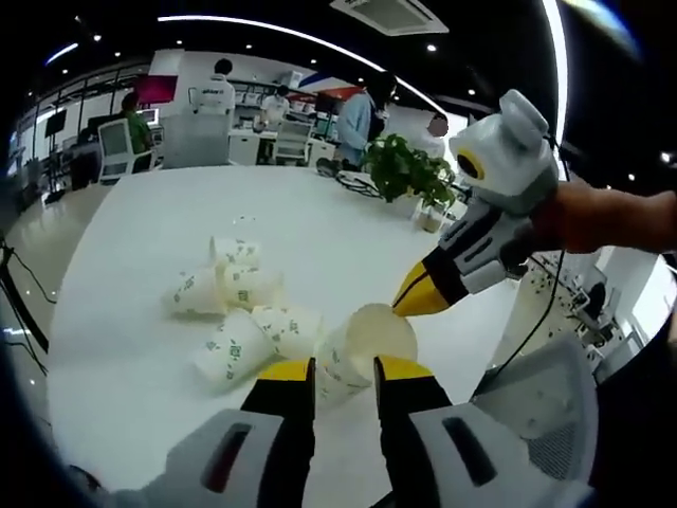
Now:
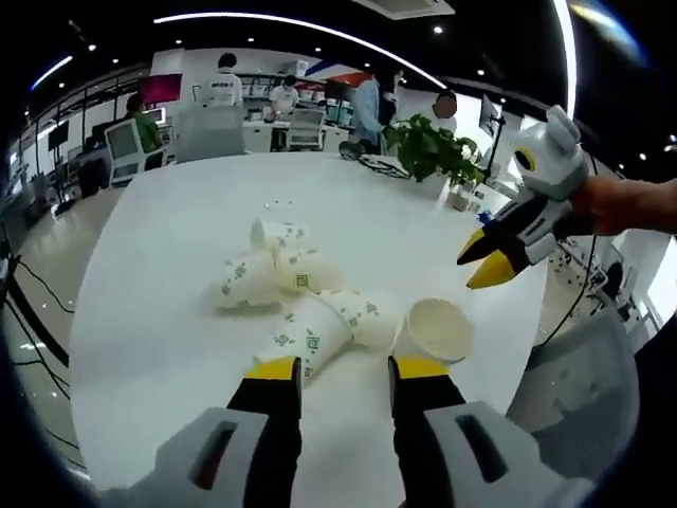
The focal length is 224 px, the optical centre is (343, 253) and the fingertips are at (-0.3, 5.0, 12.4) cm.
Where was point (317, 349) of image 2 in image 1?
[239, 357]
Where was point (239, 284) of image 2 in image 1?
[188, 294]
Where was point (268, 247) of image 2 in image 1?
[216, 263]
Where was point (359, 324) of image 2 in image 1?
[281, 340]
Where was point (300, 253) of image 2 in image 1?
[243, 271]
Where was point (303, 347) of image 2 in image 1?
[227, 353]
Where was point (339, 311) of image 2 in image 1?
[263, 327]
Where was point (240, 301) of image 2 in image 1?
[189, 309]
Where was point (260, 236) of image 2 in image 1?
[213, 252]
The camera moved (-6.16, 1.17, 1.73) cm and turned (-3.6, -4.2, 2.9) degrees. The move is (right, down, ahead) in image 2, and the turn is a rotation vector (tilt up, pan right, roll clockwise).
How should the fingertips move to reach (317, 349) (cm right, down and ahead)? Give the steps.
In image 1: (239, 357)
Lens distortion: too large to triangulate
Depth ≈ 18.6 cm
Right of the camera ≈ -2.3 cm
Down from the camera ≈ 8.6 cm
From the fingertips = (right, down, depth) - fingertips = (-2.3, 8.6, 18.6) - (-0.3, 5.0, 12.4) = (-2.0, 3.6, 6.2) cm
Between the fingers? no
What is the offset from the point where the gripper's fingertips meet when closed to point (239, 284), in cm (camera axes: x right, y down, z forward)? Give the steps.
In image 1: (188, 294)
Lens distortion: too large to triangulate
Depth ≈ 23.0 cm
Right of the camera ≈ -11.6 cm
Down from the camera ≈ 3.4 cm
From the fingertips = (right, down, depth) - fingertips = (-11.6, 3.4, 23.0) - (-0.3, 5.0, 12.4) = (-11.3, -1.6, 10.6) cm
Between the fingers? no
